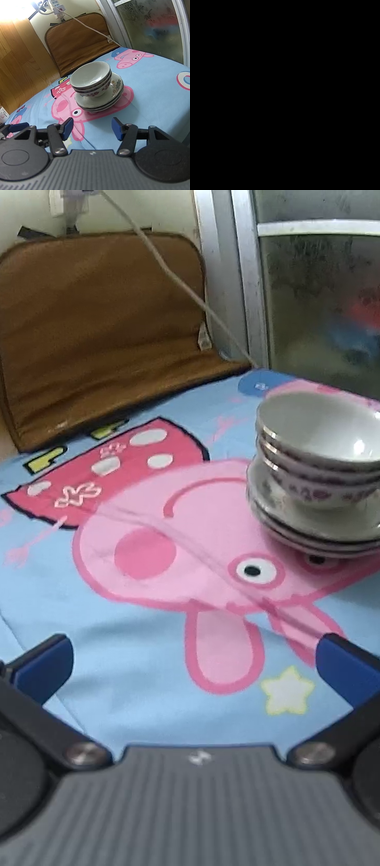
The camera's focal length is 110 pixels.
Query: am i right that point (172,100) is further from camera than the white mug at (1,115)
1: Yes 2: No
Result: 2
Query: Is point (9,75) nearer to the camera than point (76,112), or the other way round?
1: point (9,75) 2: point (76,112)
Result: 2
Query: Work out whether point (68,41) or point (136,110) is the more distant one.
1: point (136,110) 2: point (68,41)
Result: 2
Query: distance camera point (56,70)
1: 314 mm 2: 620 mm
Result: 2
